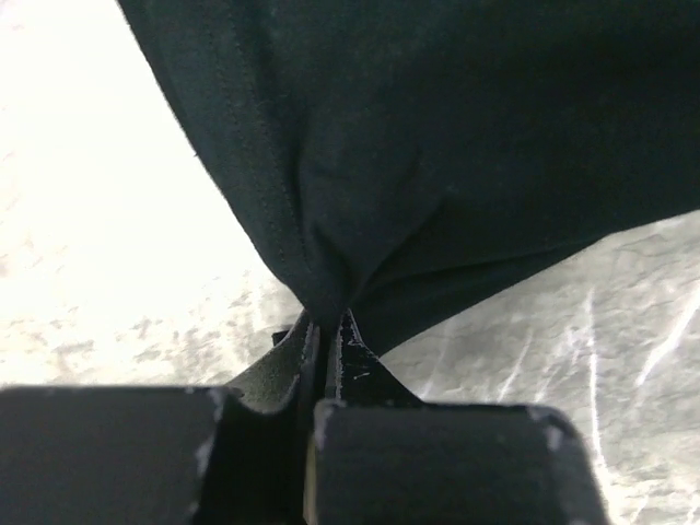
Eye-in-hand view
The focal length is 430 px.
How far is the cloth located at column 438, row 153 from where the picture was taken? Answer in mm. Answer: It's about 133 millimetres away.
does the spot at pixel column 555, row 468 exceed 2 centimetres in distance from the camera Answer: Yes
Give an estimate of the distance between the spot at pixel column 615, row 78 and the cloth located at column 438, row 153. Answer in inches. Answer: 2.2 inches
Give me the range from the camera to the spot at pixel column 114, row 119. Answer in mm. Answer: Its depth is about 130 millimetres.
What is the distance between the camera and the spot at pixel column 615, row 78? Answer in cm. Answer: Somewhere near 12.4 centimetres.
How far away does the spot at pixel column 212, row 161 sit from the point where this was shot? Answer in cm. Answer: It's roughly 13.5 centimetres from the lens.
